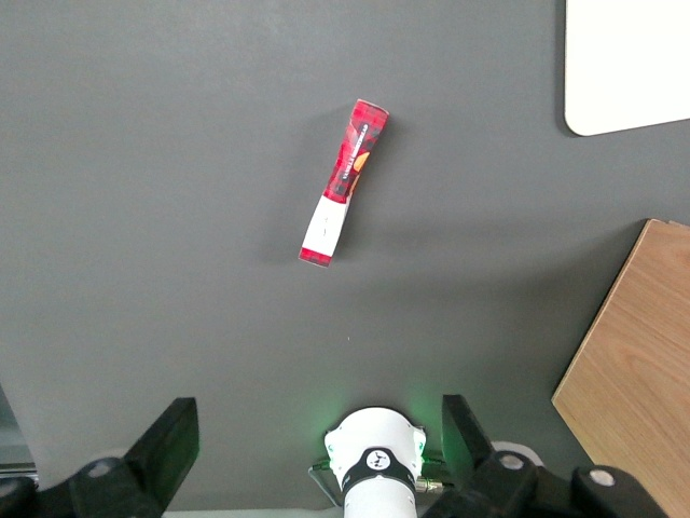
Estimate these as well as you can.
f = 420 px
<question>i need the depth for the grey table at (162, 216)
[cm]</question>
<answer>63.6 cm</answer>
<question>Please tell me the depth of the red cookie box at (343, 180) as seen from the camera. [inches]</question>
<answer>20.5 in</answer>
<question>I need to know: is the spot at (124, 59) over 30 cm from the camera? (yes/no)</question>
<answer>yes</answer>
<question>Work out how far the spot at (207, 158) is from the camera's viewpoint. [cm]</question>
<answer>60.3 cm</answer>
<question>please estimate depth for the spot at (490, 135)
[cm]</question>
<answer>58.8 cm</answer>
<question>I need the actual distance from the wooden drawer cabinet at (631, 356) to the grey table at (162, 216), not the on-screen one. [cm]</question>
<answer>71.6 cm</answer>
